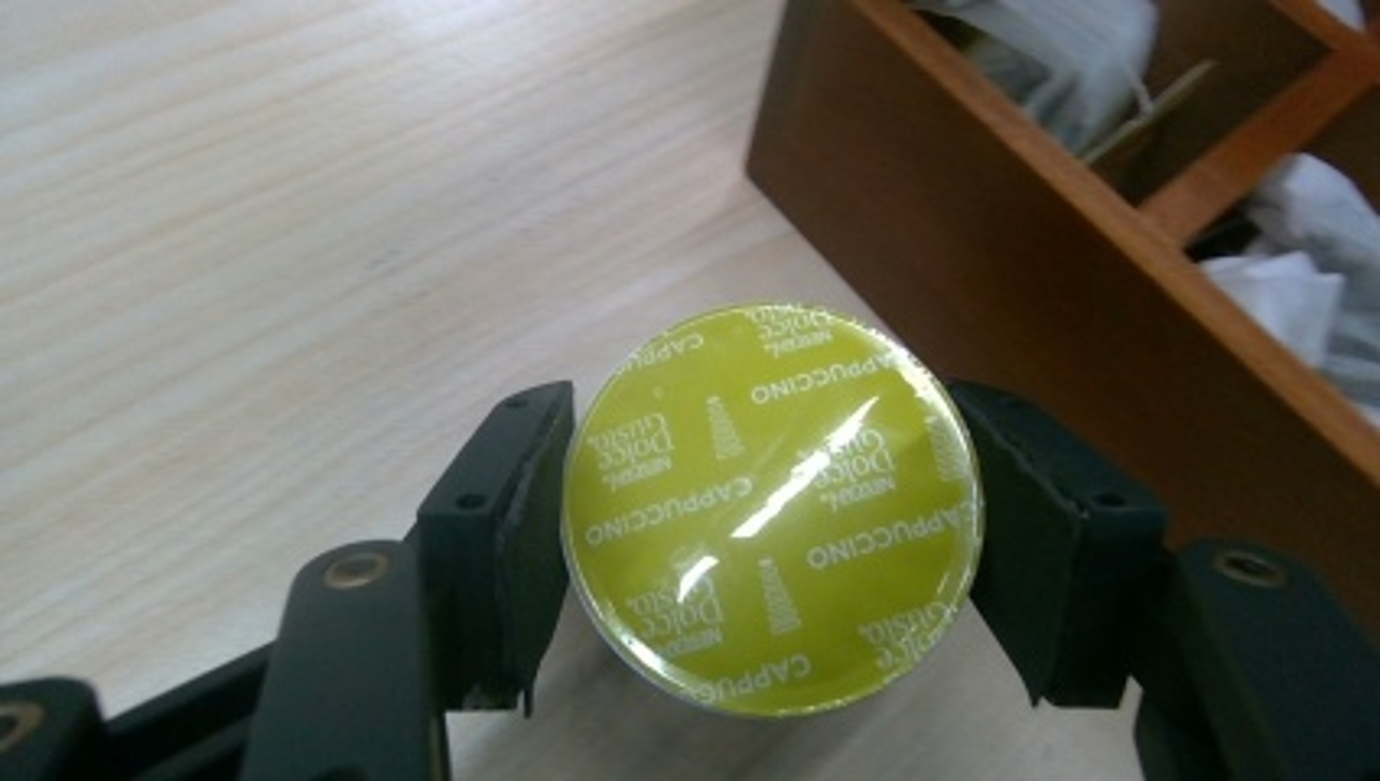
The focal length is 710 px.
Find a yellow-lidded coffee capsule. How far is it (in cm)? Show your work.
Pixel: (772, 528)
Edge pixels: (564, 509), (981, 509)
Apparent size = 981 - 564 = 417 px
Physical size ≈ 4.7 cm
Distance from the camera = focal length × physical size / apparent size = 710 × 4.7 / 417 = 8.0 cm
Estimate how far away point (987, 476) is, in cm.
8.2
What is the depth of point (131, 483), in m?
0.119
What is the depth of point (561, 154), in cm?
15.3
